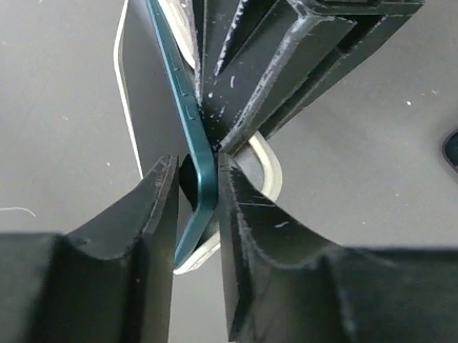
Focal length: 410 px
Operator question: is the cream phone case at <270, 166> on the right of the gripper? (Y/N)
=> Y.
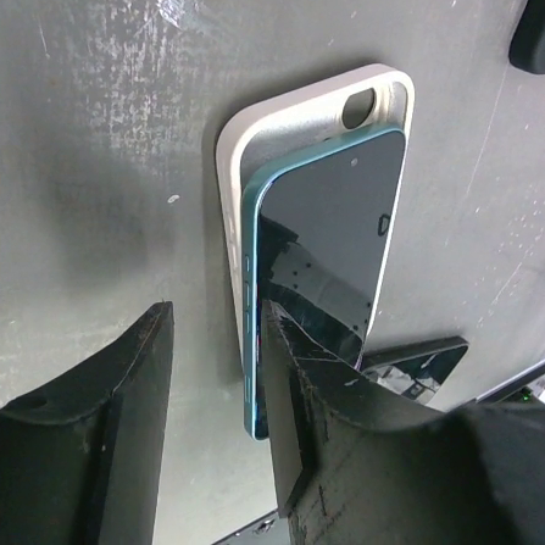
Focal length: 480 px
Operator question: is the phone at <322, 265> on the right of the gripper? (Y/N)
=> Y.
